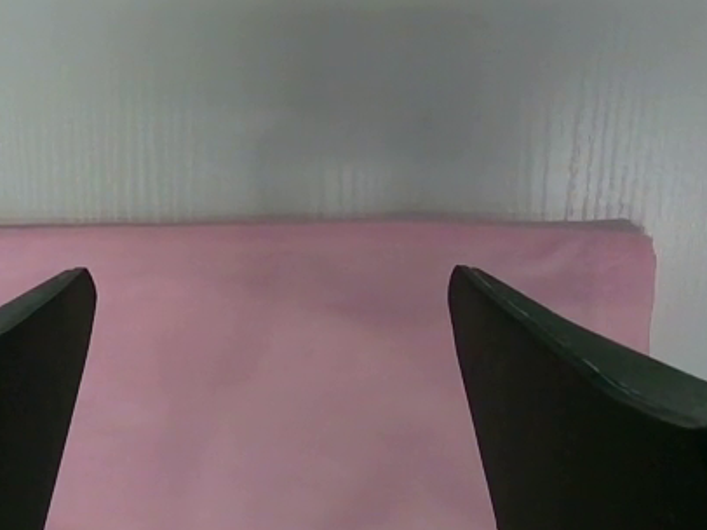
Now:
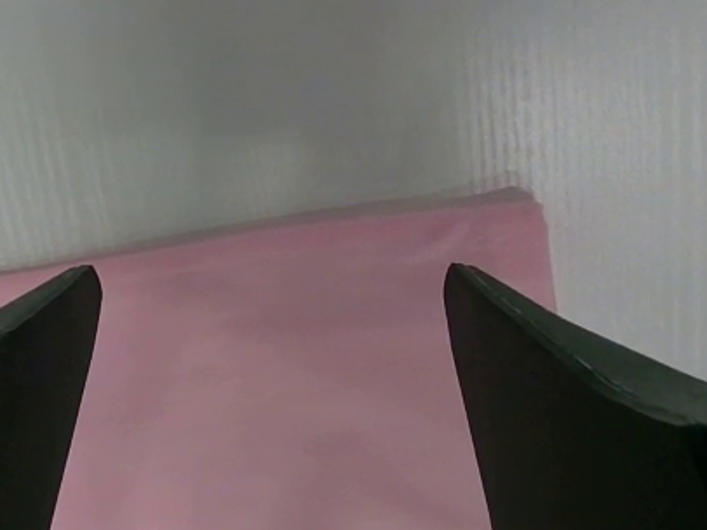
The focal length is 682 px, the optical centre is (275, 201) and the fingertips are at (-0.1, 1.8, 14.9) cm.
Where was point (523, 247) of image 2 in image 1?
[629, 275]
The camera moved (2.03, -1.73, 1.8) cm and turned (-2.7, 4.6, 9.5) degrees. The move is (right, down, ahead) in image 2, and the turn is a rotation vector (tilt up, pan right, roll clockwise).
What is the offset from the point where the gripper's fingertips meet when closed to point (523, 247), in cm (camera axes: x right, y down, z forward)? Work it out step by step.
Same point in image 1: (629, 275)
Lens distortion: small
With the camera's turn undone = (629, 275) rotated by (2.7, -4.6, -9.5) degrees = (566, 188)
Parallax in y = 188 − 247 = -59 px
Pixels from centre = 188 − 201 = -13 px
Depth = (focal length × move down − pixels from centre × move ahead) ÷ parallax = (682 × (-1.73) − (-13) × 1.8) ÷ (-59) = (-1179.86 − (-23.4)) ÷ (-59) = -1156.46 ÷ (-59) = 19.6 cm
Right of the camera = (x − centre x) × depth ÷ focal length = (523 − 275) × 19.6 ÷ 682 = 7.1 cm
Down from the camera = (y − centre y) × depth ÷ focal length = (247 − 201) × 19.6 ÷ 682 = 1.3 cm
Offset = (right, down, depth) − fingertips = (7.1, 1.3, 19.6) − (-0.1, 1.8, 14.9) = (7.2, -0.5, 4.7) cm
Would the fingertips close on that exact spot? no
